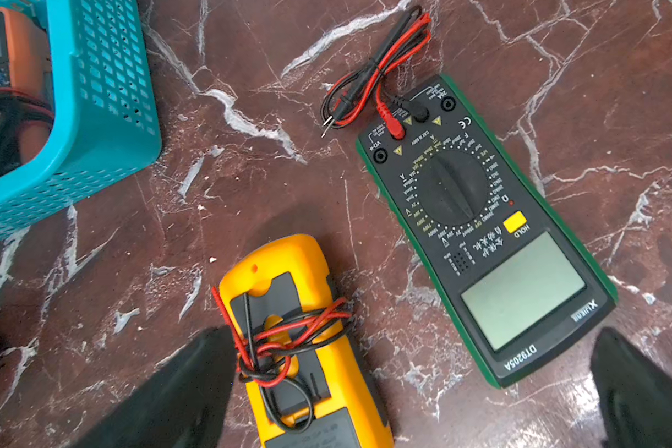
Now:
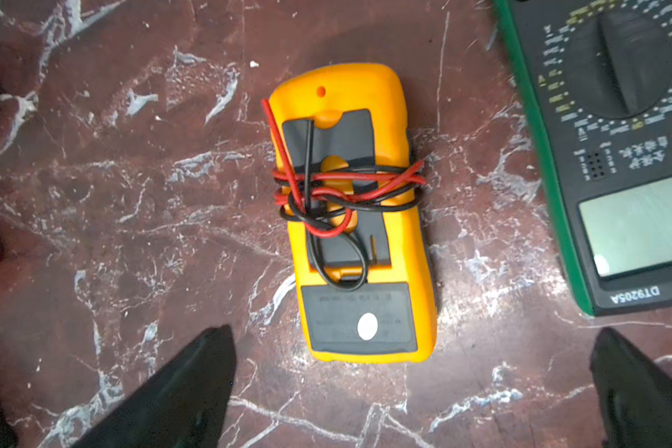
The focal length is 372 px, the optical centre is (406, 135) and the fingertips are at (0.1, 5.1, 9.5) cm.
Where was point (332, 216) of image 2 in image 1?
[278, 367]
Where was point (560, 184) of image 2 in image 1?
[442, 284]
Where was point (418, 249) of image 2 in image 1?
[353, 374]
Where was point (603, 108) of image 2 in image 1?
[453, 219]
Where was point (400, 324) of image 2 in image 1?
out of view
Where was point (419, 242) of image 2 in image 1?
[353, 368]
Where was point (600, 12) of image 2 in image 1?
[431, 156]
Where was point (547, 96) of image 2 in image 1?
[415, 222]
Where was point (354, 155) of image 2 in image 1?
[286, 310]
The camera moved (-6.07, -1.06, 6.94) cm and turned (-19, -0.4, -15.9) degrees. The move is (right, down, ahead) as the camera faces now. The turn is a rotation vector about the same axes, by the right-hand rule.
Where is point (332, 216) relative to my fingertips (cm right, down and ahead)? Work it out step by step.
Match in image 1: (278, 367)
Lens distortion: small
Corrected for the turn = (278, 367) rotated by (19, 0.4, 15.9) degrees = (260, 185)
Shift in x = 260 − 332 = -72 px
Pixels from centre = 260 − 406 = -146 px
Depth = (focal length × move right − pixels from centre × move ahead) / shift = (372 × (-6.07) − (-146) × 6.94) / (-72) = (-2258.04 − (-1013.24)) / (-72) = -1244.8 / (-72) = 17.3 cm
Right of the camera ≈ -3.5 cm
Down from the camera ≈ 3.6 cm
From the fingertips = (right, down, depth) − fingertips = (-3.5, 3.6, 17.3) − (0.1, 5.1, 9.5) = (-3.6, -1.5, 7.8) cm
Would closing now pinch that exact spot? no
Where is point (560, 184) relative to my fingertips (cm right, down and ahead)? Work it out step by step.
Match in image 1: (442, 284)
Lens distortion: small
Corrected for the turn = (442, 284) rotated by (19, 0.4, 15.9) degrees = (419, 159)
Shift in x = 419 − 560 = -141 px
Pixels from centre = 419 − 406 = 13 px
Depth = (focal length × move right − pixels from centre × move ahead) / shift = (372 × (-6.07) − 13 × 6.94) / (-141) = (-2258.04 − 90.22) / (-141) = -2348.26 / (-141) = 16.7 cm
Right of the camera = (x − centre x) × depth / focal length = (560 − 406) × 16.7 / 372 = 6.9 cm
Down from the camera = (y − centre y) × depth / focal length = (184 − 135) × 16.7 / 372 = 2.2 cm
From the fingertips = (right, down, depth) − fingertips = (6.9, 2.2, 16.7) − (0.1, 5.1, 9.5) = (6.8, -2.9, 7.2) cm
Would closing now pinch that exact spot? no
